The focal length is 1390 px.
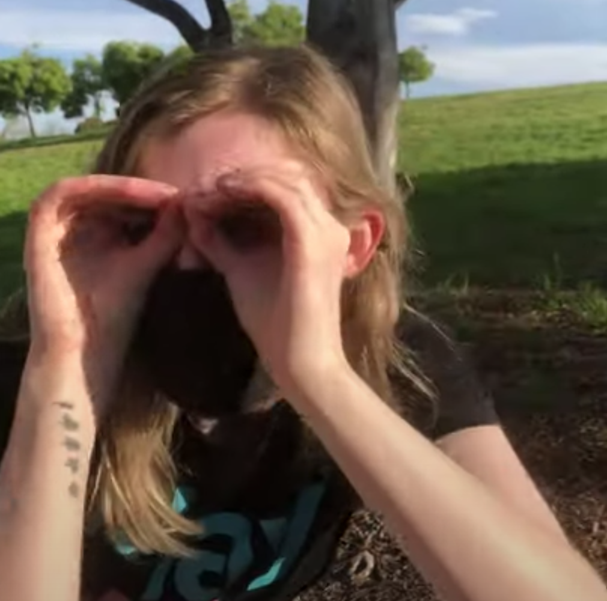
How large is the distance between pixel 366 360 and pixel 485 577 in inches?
15.6

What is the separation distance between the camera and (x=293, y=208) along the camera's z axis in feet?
5.41

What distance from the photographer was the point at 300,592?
94.0 inches

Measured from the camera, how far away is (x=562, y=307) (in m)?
5.59

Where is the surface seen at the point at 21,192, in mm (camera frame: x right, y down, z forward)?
(-2376, -914, 11719)

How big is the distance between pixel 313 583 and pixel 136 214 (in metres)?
0.95

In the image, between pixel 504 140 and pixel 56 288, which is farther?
pixel 504 140

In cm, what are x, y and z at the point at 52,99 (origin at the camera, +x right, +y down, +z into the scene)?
(-526, -421, 2916)

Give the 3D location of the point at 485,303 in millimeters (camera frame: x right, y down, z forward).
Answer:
(768, 14, 5879)

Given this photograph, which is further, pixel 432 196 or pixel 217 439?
pixel 432 196

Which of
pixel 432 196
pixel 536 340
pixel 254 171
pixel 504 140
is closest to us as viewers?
pixel 254 171

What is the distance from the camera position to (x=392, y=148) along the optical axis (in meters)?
4.75

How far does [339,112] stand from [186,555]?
0.64 m

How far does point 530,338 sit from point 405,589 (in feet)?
5.69

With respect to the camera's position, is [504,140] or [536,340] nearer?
[536,340]

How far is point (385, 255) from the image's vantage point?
6.22 ft

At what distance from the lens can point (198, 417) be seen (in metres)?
1.86

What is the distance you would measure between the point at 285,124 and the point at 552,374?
3175 millimetres

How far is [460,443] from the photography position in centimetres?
197

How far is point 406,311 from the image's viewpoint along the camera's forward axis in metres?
2.14

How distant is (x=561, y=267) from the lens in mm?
6973

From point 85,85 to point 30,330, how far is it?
26283 millimetres

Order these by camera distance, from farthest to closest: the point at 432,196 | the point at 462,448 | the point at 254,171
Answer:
the point at 432,196, the point at 462,448, the point at 254,171
